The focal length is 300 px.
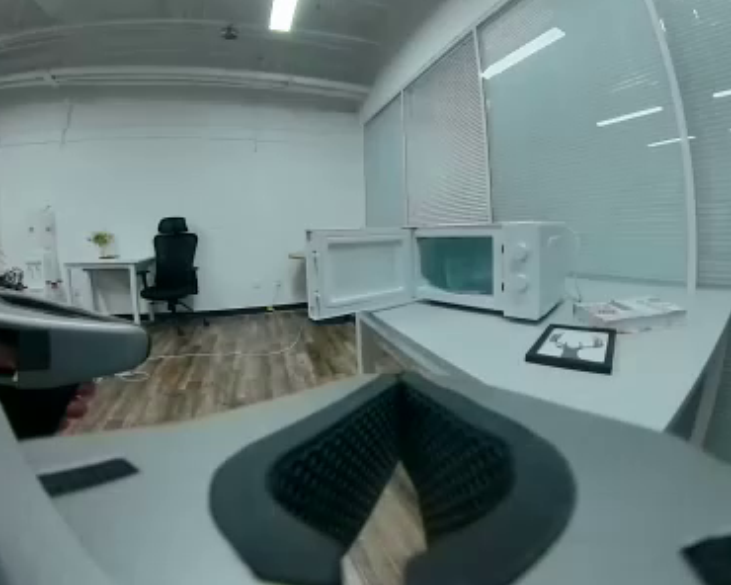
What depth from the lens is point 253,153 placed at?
10.790ft

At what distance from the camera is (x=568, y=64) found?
3.097 ft

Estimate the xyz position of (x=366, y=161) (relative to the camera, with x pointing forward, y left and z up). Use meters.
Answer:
(3.510, 0.011, 1.645)

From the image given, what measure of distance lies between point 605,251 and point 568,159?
18.58 inches

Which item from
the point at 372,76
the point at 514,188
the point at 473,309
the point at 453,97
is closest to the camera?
the point at 473,309

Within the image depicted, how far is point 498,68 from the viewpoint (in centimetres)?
134.0

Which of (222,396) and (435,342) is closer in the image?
(435,342)

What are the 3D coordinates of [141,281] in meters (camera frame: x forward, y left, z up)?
(2.993, 2.496, 0.022)

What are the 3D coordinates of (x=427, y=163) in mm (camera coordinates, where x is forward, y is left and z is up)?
(2235, -502, 1050)

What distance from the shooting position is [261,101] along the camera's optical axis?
3182 mm

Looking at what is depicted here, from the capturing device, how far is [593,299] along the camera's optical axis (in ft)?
2.694

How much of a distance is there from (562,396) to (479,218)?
5.239 ft

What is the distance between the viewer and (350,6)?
2.400 metres

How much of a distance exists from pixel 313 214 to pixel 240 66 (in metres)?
2.036

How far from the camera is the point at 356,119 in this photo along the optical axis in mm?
3552

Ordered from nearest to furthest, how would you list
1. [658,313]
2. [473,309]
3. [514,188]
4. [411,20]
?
1. [658,313]
2. [473,309]
3. [514,188]
4. [411,20]

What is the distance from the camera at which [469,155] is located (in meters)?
1.753

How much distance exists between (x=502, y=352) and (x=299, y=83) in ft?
11.763

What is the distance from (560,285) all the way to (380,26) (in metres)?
3.640

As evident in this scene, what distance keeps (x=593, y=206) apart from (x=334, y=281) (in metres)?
1.143

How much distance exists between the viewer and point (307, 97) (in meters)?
3.322

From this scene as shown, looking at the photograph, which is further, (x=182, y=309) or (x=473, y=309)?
(x=182, y=309)
